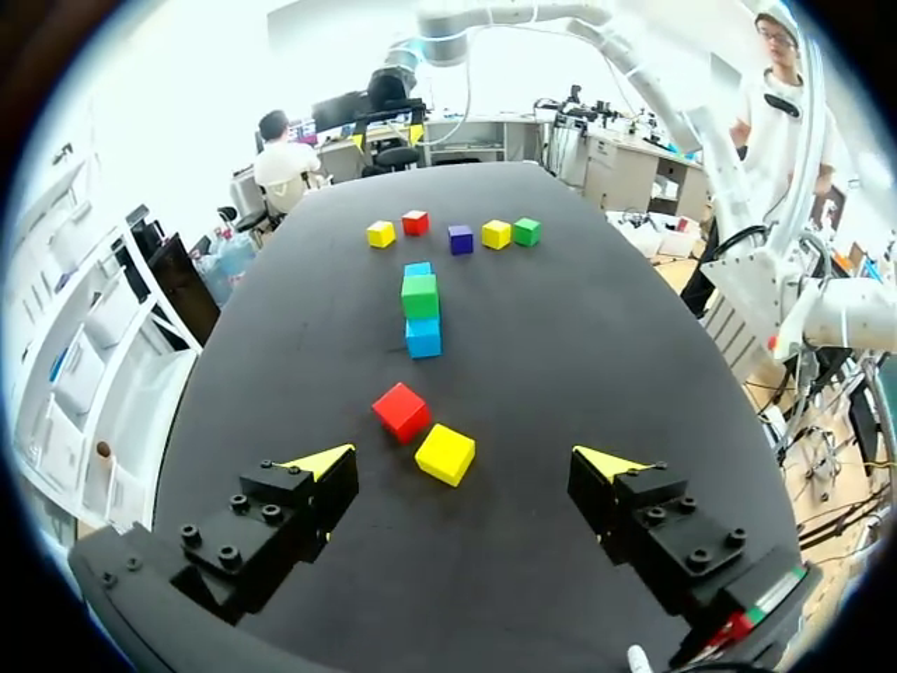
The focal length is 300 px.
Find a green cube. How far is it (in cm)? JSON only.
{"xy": [418, 288], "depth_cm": 26.2}
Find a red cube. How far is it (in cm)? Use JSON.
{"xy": [402, 412], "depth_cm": 21.5}
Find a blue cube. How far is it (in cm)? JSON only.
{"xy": [422, 332], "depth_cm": 26.4}
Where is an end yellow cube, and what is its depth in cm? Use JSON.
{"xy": [381, 232], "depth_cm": 40.9}
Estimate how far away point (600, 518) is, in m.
0.075
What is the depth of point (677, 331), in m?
0.292
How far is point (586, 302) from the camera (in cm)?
32.9
